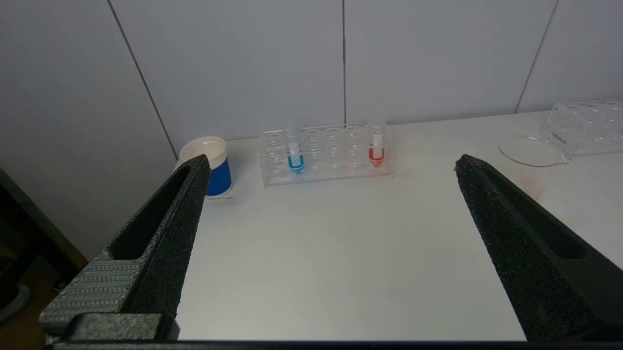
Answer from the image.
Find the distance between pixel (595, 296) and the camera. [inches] 2.5 inches
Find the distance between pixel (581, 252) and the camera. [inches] 3.0 inches
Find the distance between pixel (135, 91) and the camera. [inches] 25.2 inches
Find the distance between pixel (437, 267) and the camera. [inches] 16.6 inches
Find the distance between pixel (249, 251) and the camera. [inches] 18.6 inches
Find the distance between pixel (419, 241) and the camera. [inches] 18.0 inches
